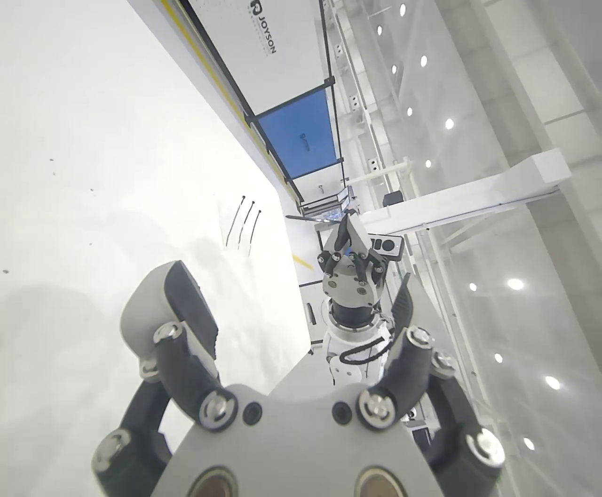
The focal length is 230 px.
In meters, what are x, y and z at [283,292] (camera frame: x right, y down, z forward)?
(-0.032, 0.084, 0.601)

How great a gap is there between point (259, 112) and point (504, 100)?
289.2 centimetres

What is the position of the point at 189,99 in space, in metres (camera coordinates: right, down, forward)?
(-0.184, -0.283, 0.367)

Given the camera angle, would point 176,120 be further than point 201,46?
No

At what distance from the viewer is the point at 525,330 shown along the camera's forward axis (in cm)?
282.7

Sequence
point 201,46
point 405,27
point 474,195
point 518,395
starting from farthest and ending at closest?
point 405,27 > point 518,395 > point 474,195 > point 201,46

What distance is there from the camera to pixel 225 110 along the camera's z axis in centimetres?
178.8

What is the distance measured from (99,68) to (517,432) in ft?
17.926

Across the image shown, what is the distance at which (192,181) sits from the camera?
325mm

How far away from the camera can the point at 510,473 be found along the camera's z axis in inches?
126.06

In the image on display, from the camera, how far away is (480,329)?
366.5 centimetres

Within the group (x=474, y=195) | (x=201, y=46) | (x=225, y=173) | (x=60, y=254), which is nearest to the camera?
(x=60, y=254)

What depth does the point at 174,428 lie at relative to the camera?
0.661 ft

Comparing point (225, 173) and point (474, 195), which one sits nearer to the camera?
point (225, 173)

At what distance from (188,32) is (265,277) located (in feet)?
6.721

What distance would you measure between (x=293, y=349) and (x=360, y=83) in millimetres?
5944

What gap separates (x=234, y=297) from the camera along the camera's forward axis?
365 mm

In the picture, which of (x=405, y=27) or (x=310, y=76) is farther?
(x=405, y=27)

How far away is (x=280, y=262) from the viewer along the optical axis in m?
0.632

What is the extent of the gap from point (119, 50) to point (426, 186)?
4.999 meters

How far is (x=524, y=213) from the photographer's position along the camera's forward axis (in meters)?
2.582

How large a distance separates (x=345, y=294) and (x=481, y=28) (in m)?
4.255

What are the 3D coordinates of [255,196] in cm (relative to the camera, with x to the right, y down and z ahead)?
(-10.6, -17.4, 56.6)
